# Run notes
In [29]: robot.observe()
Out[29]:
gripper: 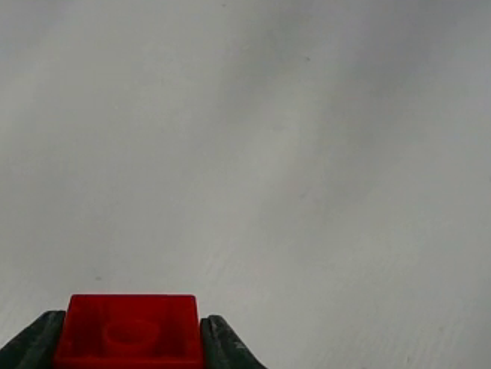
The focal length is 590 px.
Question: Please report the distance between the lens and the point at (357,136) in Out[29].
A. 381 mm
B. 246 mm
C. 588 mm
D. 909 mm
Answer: A. 381 mm

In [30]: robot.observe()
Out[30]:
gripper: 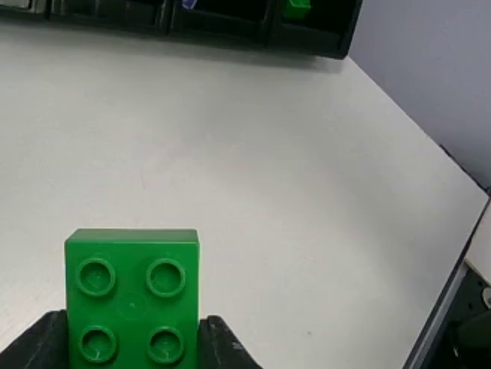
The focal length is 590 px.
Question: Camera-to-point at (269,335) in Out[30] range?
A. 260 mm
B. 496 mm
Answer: B. 496 mm

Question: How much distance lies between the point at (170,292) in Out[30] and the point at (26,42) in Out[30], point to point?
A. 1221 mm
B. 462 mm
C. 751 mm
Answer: B. 462 mm

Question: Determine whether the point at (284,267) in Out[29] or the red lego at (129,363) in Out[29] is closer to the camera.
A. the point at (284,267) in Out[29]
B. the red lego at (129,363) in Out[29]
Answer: B. the red lego at (129,363) in Out[29]

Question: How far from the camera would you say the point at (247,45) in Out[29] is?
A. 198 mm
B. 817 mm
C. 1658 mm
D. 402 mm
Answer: D. 402 mm

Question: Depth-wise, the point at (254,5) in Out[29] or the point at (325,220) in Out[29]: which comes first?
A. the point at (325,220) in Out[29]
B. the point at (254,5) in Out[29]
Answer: A. the point at (325,220) in Out[29]

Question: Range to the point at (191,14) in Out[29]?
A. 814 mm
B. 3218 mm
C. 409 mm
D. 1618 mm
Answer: C. 409 mm

